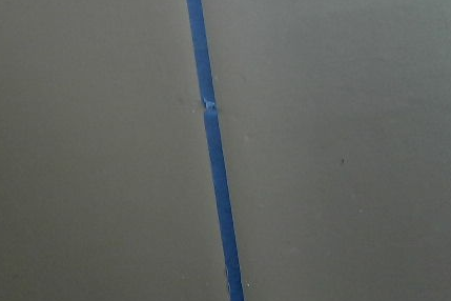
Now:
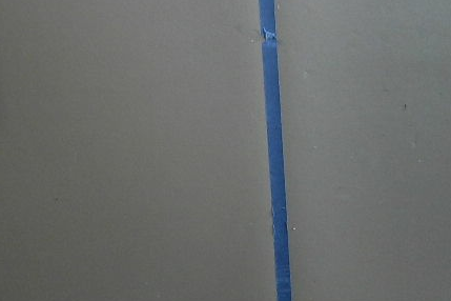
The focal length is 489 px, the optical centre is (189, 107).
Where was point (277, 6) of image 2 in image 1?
[214, 77]
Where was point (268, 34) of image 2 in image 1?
[208, 103]
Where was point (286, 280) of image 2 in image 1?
out of view
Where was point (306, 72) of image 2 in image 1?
[247, 136]
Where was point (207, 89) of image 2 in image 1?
[155, 160]
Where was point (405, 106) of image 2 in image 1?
[342, 161]
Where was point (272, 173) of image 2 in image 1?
[223, 233]
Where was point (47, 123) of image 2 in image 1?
[4, 203]
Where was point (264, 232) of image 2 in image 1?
[220, 290]
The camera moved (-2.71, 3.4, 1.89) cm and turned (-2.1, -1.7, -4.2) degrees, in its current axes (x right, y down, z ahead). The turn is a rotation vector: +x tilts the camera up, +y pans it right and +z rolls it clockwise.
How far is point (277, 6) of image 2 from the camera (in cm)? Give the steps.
Same point in image 1: (214, 77)
Lens distortion: small
Without the rotation = (214, 77) rotated by (2.1, 1.7, 4.2) degrees = (231, 61)
Parallax in y = 61 − 6 = 55 px
Pixels from centre = 61 − 107 = -46 px
Depth = (focal length × move down − pixels from centre × move ahead) ÷ parallax = (489 × 3.4 − (-46) × 1.89) ÷ 55 = (1662.6 − (-86.94)) ÷ 55 = 1749.54 ÷ 55 = 31.8 cm
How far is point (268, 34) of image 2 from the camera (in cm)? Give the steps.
Same point in image 1: (208, 103)
Lens distortion: small
Without the rotation = (208, 103) rotated by (2.1, 1.7, 4.2) degrees = (223, 87)
Parallax in y = 87 − 34 = 53 px
Pixels from centre = 87 − 107 = -20 px
Depth = (focal length × move down − pixels from centre × move ahead) ÷ parallax = (489 × 3.4 − (-20) × 1.89) ÷ 53 = (1662.6 − (-37.8)) ÷ 53 = 1700.4 ÷ 53 = 32.1 cm
